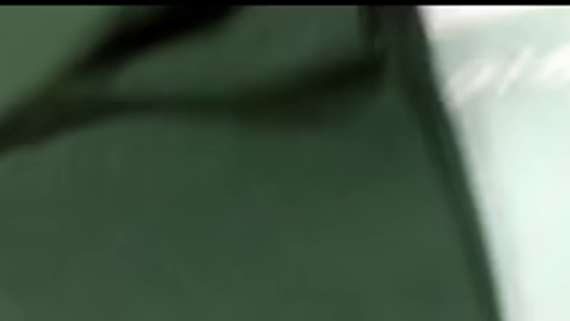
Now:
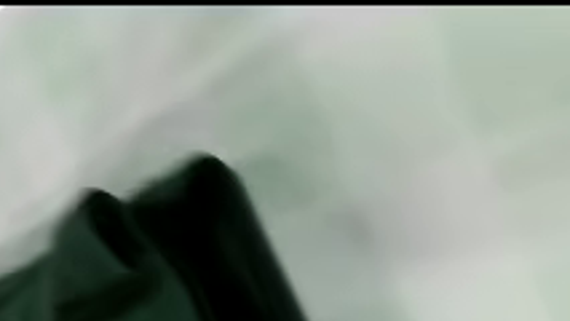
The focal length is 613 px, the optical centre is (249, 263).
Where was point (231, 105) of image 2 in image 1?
out of view
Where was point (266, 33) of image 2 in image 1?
out of view
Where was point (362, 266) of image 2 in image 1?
out of view
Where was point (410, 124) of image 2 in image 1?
out of view
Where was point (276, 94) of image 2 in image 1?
out of view
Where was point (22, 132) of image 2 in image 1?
out of view
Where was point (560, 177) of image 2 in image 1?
out of view
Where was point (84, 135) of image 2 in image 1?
out of view
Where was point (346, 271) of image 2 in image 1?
out of view
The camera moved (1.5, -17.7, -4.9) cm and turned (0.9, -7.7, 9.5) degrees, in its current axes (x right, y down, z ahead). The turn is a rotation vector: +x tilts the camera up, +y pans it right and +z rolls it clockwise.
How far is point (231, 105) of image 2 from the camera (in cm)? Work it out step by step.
In image 1: out of view, so can't triangulate
Depth ~ 20.5 cm
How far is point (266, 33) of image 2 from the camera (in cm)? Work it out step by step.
In image 1: out of view, so can't triangulate
Depth ~ 18.6 cm
